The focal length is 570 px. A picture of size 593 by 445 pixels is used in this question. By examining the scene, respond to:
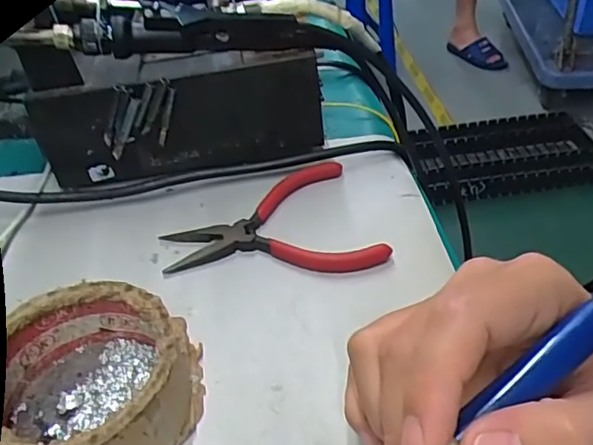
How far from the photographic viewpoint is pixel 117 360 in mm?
275

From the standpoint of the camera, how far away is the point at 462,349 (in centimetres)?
16.9

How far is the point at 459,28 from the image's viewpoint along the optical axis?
2.143m

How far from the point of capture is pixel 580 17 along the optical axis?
1670 millimetres

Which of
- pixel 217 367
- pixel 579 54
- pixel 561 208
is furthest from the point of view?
pixel 579 54

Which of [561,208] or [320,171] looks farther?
[561,208]

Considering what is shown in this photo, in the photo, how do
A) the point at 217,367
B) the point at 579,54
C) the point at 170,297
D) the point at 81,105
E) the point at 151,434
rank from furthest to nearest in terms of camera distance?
the point at 579,54, the point at 81,105, the point at 170,297, the point at 217,367, the point at 151,434

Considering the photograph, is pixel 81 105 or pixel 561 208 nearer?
pixel 81 105

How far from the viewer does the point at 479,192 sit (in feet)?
2.512

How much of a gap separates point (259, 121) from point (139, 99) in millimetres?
75

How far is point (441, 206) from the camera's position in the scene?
76.6 centimetres

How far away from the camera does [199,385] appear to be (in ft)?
0.878

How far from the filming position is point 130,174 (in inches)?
14.67

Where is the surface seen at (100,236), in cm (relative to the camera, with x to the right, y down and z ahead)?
(-12.1, 0.8, 35.0)

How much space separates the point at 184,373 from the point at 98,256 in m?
0.112

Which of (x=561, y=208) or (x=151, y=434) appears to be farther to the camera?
(x=561, y=208)

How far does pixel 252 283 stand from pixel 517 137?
66.5cm

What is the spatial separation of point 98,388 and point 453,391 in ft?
0.540

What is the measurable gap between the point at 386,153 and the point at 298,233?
95 mm

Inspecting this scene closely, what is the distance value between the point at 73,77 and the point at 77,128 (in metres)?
0.031

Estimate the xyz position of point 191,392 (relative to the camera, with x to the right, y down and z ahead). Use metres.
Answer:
(-0.048, 0.078, 0.261)

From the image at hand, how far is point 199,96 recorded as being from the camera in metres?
0.348

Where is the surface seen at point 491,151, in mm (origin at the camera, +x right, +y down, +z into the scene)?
(283, -103, 830)
